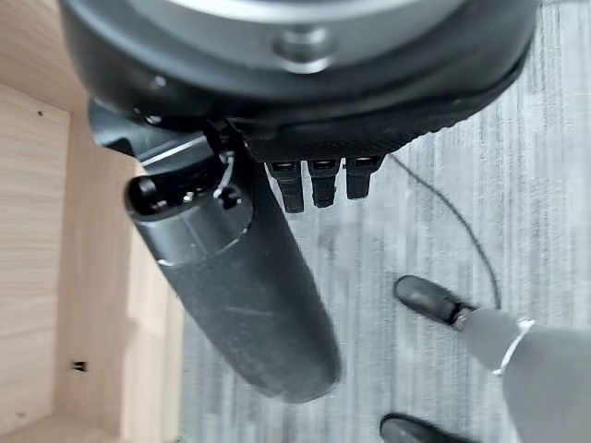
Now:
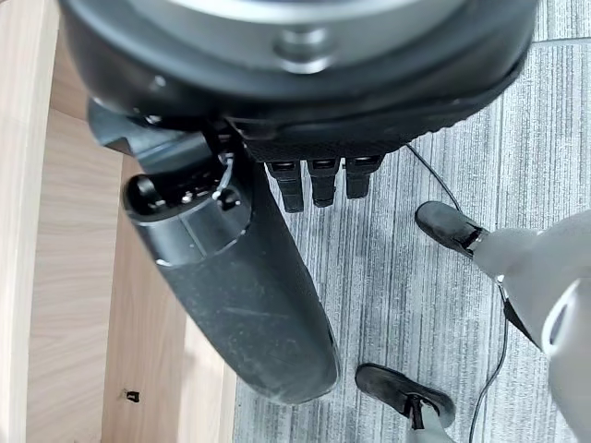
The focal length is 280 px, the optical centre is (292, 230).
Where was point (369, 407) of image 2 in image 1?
hidden
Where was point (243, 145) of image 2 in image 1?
on the gripper
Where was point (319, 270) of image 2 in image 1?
hidden
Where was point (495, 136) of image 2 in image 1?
hidden
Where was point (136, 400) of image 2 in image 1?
[83, 369]
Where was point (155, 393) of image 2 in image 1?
[101, 362]
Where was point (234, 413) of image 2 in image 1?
[180, 380]
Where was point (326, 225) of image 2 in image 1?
hidden
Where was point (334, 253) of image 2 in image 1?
hidden
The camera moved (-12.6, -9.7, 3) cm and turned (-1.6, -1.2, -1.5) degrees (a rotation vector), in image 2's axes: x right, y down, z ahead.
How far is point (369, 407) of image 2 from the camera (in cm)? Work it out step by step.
In image 1: hidden, so can't triangulate
Depth by eye: about 59.5 cm
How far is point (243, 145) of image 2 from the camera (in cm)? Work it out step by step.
In image 1: it moves with the camera, so can't triangulate
Depth by eye: about 7.2 cm
